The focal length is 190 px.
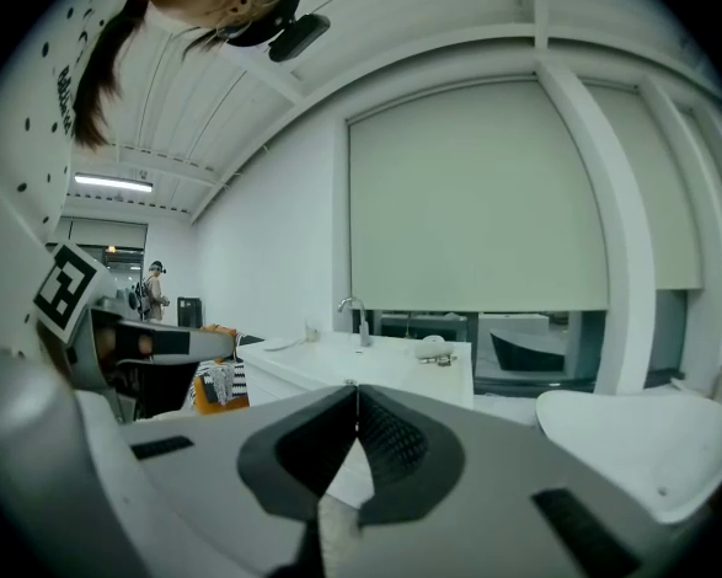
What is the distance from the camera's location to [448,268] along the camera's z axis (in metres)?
0.74

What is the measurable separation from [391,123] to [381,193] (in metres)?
0.47

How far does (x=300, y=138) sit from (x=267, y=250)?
0.84m

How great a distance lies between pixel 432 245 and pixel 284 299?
2.873 feet

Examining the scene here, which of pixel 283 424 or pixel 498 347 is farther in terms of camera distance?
pixel 498 347

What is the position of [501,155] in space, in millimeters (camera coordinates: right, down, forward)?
(611, -579, 590)

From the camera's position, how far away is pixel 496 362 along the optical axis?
0.63m

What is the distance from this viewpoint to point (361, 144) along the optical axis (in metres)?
0.97

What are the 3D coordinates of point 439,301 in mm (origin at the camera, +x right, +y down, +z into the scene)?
(338, 56, 762)

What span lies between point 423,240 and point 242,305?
1.50 m

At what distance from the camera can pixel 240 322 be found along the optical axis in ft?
4.86

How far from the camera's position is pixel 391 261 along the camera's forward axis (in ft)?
2.89

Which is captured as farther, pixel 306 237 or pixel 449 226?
pixel 306 237

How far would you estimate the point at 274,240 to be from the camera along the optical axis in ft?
3.81

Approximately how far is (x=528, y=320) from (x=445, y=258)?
415mm

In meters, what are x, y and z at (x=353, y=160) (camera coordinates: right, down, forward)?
(-0.043, -0.782, 0.997)

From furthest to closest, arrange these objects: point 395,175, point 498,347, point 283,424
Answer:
point 395,175
point 498,347
point 283,424

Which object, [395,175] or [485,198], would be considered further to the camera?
[395,175]

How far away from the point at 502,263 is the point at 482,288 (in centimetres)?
12.5

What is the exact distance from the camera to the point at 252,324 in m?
1.34

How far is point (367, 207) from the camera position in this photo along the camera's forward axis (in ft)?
3.13

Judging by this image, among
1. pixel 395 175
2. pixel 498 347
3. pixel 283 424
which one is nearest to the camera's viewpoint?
pixel 283 424

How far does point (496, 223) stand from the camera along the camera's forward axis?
63.2 centimetres
